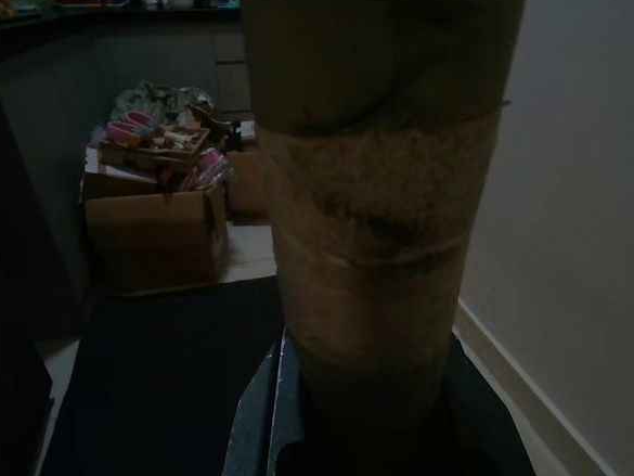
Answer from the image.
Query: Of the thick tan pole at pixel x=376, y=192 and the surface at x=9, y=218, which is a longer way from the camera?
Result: Of the thick tan pole at pixel x=376, y=192 and the surface at x=9, y=218, the one with the larger depth is the surface at x=9, y=218.
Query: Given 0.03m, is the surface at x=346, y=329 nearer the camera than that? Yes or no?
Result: No
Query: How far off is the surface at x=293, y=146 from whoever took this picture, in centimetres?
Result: Seen from the camera, the surface at x=293, y=146 lies at a depth of 5.2cm.
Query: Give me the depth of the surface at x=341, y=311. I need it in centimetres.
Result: The z-distance from the camera to the surface at x=341, y=311 is 6.2cm.
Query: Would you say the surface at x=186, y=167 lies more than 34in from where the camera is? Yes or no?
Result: Yes
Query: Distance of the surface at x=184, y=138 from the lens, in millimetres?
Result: The z-distance from the camera to the surface at x=184, y=138 is 1392mm.
